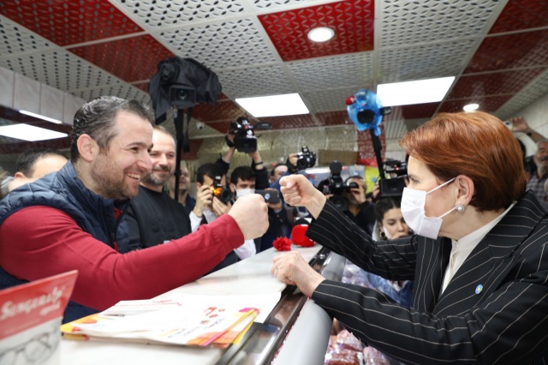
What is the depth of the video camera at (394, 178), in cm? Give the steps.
Opposite edges: (392, 159), (392, 197)
Real span ≈ 26.3 cm
Apparent span = 197 - 159 = 38 px
Focal length ≈ 350 px
Distance from the camera = focal length × real span / apparent span = 350 × 26.3 / 38 = 242.2 cm
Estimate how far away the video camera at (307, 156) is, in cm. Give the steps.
Opposite edges: (304, 145), (304, 169)
Real span ≈ 21.2 cm
Apparent span = 169 - 145 = 24 px
Distance from the camera = focal length × real span / apparent span = 350 × 21.2 / 24 = 309.2 cm
